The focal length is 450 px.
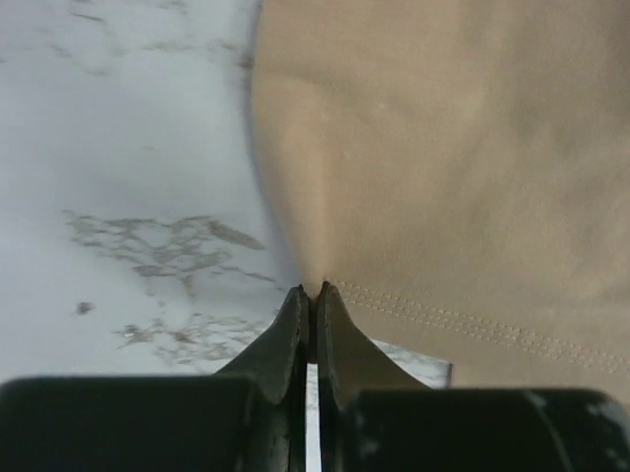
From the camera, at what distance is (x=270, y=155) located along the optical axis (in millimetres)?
129

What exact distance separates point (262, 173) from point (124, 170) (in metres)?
0.04

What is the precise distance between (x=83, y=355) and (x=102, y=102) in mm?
97

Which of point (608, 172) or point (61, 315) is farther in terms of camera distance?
point (61, 315)

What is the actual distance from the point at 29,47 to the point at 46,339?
10.2cm

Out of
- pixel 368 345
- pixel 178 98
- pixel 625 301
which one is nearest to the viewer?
pixel 368 345

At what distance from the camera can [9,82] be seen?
12.1cm

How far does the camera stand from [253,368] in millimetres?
81

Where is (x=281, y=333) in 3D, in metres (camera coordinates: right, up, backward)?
(-0.007, -0.022, -0.100)

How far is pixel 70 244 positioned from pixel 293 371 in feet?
0.34

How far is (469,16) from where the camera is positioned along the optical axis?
4.49 inches

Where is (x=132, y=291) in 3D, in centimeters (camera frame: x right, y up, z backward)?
(-6.2, -1.9, -15.4)

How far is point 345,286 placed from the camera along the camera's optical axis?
15.1 cm

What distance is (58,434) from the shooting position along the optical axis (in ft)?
0.10

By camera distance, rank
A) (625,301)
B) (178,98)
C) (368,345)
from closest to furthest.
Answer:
(368,345)
(178,98)
(625,301)

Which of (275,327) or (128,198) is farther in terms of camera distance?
(128,198)

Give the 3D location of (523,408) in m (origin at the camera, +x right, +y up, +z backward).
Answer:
(0.015, -0.013, -0.032)

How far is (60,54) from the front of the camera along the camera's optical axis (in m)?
0.12

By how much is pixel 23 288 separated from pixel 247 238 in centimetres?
8.1

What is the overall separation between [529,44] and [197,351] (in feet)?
0.48

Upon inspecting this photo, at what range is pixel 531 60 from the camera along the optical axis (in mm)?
119

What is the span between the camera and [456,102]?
124mm
